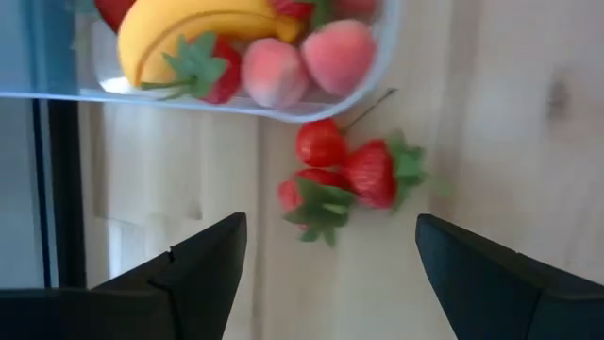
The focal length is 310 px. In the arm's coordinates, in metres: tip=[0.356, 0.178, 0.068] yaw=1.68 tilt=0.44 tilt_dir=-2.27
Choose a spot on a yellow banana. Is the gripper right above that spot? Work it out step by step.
Yellow banana: pixel (189, 27)
Going straight down, the gripper lands at: (349, 212)
Offset right in the picture: about -0.071 m
Offset up in the picture: about 0.086 m
Picture right, in the arm's axes = (cos(yaw), sin(yaw)) = (cos(1.68), sin(1.68)) = (-0.109, 0.994)
Picture up, in the arm's axes = (-sin(yaw), cos(yaw)) = (-0.994, -0.109)
Move = offset right * picture right + offset up * picture up = -0.071 * (-0.109, 0.994) + 0.086 * (-0.994, -0.109) = (-0.078, -0.080) m
Goal = tip + move = (0.356, 0.178) + (-0.078, -0.080) = (0.278, 0.098) m
Distance to move = sqrt((-0.078)^2 + (-0.080)^2) = 0.112 m
Lined up (within 0.02 m)? 0.112 >= 0.02, so no
